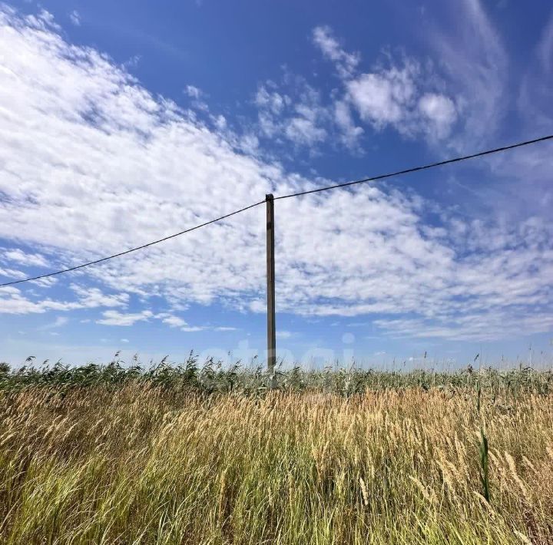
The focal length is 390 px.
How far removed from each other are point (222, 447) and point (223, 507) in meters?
1.44

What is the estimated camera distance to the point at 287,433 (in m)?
6.04

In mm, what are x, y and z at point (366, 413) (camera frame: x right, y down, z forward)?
(1555, 2429, 6793)

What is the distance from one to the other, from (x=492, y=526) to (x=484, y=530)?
93mm

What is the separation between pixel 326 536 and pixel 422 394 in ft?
22.9

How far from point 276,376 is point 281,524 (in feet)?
22.3

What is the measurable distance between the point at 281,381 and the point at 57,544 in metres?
9.36

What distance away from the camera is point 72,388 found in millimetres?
11273

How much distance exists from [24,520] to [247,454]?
246 centimetres

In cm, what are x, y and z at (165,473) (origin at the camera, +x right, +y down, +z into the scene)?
(-127, 230, 452)

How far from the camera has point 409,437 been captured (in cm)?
480

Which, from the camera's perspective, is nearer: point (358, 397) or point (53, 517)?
point (53, 517)

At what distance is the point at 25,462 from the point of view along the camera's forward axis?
17.6ft

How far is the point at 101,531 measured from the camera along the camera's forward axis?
364 centimetres

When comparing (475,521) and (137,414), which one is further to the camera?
(137,414)

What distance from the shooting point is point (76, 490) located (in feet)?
13.6

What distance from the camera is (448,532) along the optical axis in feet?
11.4

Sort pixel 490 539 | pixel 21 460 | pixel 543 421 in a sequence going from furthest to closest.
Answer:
pixel 543 421
pixel 21 460
pixel 490 539

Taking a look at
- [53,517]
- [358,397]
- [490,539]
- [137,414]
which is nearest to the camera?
[490,539]

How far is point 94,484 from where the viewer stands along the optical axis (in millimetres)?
4555

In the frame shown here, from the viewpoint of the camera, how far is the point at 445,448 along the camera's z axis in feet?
17.6

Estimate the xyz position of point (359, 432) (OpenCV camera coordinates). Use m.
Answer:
(1.26, 2.43, 5.98)

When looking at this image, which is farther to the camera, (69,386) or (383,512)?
(69,386)
